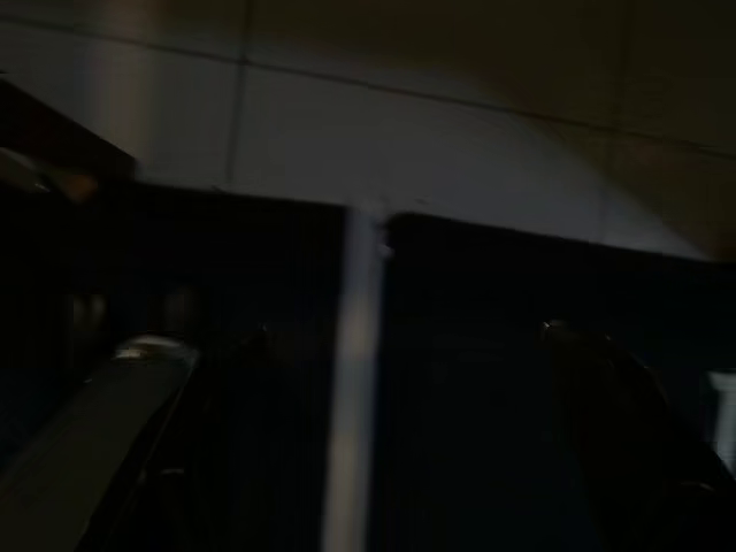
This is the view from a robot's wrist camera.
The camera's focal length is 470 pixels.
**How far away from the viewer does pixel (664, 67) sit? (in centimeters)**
It's about 87 centimeters away.

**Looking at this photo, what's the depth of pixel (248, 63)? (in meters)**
Roughly 0.65 meters from the viewpoint.

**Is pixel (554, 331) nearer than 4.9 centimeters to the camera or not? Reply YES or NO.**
NO.

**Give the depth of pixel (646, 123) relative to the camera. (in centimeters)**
85 centimeters or so.

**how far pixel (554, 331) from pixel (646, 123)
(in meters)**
Roughly 0.93 meters in a straight line.

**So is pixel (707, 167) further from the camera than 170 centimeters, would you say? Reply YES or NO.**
NO.

